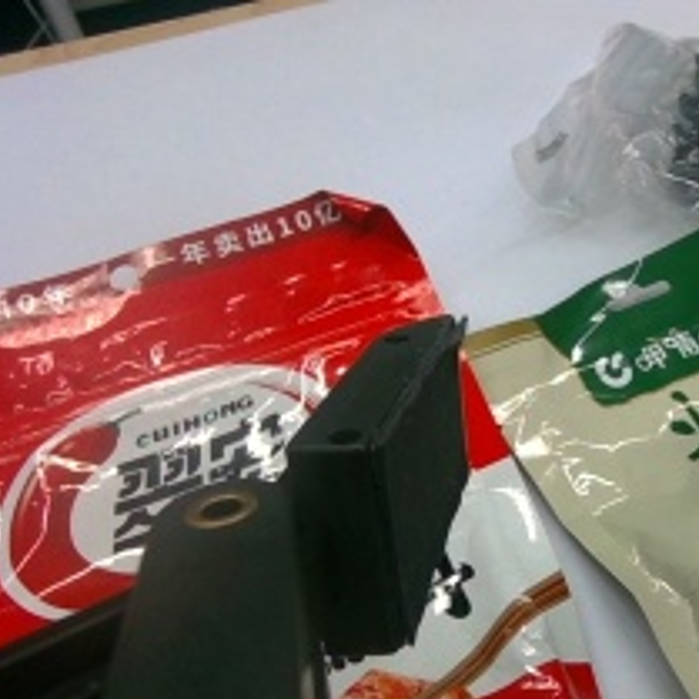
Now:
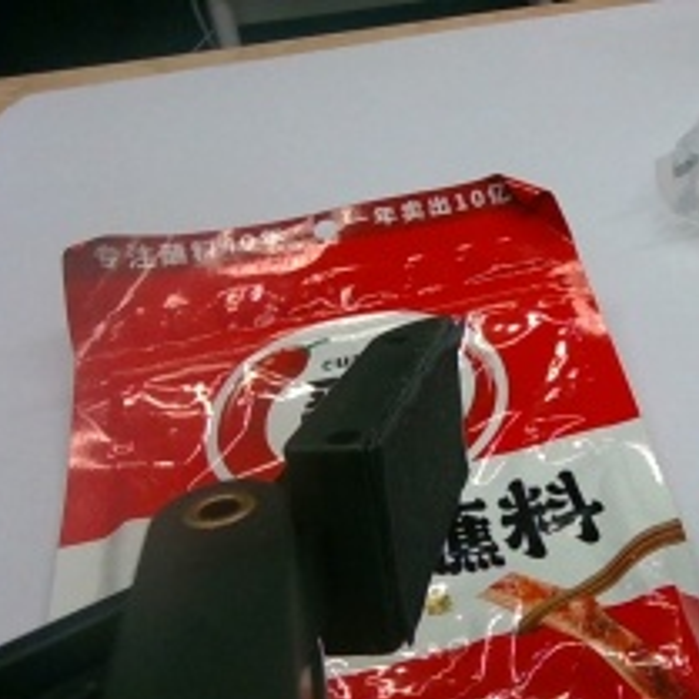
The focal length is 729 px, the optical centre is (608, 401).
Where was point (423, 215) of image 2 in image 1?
[241, 247]
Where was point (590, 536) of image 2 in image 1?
[460, 610]
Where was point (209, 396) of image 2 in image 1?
out of view
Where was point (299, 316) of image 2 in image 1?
[101, 385]
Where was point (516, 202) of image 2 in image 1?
[347, 221]
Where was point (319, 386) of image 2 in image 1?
[133, 468]
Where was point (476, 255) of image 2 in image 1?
[309, 288]
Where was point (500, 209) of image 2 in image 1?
[330, 230]
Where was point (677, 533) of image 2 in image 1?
[558, 590]
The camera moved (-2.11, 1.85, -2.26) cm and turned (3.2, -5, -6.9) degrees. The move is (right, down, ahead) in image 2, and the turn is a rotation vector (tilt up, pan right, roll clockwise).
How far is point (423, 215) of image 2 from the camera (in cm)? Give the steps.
Same point in image 1: (241, 247)
Lens distortion: small
With the camera's turn undone = (241, 247) rotated by (-3.2, 5, 6.9) degrees = (338, 257)
Disparity in x = 338 − 423 = -85 px
Pixels from centre = 338 − 608 = -270 px
Depth = (focal length × move right − pixels from centre × move ahead) ÷ disparity = (729 × (-2.11) − (-270) × (-2.26)) ÷ (-85) = (-1538.19 − 610.2) ÷ (-85) = -2148.39 ÷ (-85) = 25.3 cm
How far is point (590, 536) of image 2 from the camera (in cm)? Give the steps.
Same point in image 1: (460, 610)
Lens distortion: small
With the camera's turn undone = (460, 610) rotated by (-3.2, 5, 6.9) degrees = (497, 635)
Disparity in y = 635 − 536 = 99 px
Pixels from centre = 635 − 401 = 234 px
Depth = (focal length × move down − pixels from centre × move ahead) ÷ disparity = (729 × 1.85 − 234 × (-2.26)) ÷ 99 = (1348.65 − (-528.84)) ÷ 99 = 1877.49 ÷ 99 = 19.0 cm
